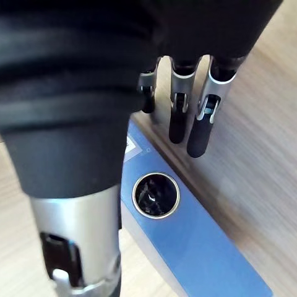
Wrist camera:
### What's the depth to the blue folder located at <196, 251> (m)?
0.107 m

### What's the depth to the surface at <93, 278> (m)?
0.063 m

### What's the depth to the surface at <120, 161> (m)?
0.065 m

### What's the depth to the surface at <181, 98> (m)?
0.136 m

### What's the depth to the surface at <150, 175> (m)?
0.125 m

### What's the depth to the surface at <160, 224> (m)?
0.110 m

